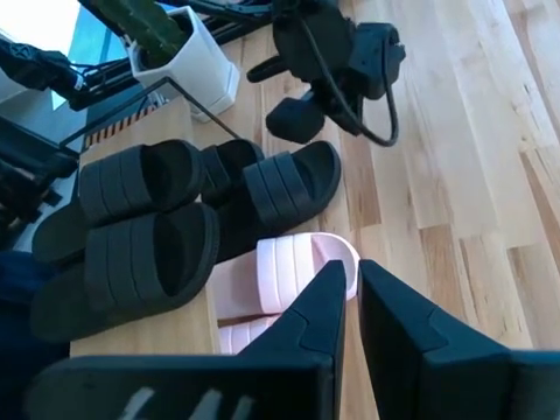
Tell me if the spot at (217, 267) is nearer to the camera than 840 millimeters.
yes

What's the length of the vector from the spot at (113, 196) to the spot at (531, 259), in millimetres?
That's roughly 453 millimeters.

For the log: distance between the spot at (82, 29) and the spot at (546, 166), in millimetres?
That's roughly 3183 millimeters.

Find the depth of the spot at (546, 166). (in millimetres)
The camera is 413 millimeters from the spot at (546, 166).

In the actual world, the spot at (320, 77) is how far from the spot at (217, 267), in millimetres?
That's roughly 315 millimeters.

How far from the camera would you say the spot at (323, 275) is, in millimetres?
That's 92 millimeters.

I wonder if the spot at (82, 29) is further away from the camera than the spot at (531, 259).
yes

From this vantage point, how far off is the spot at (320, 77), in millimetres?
The spot at (320, 77) sits about 366 millimeters away.

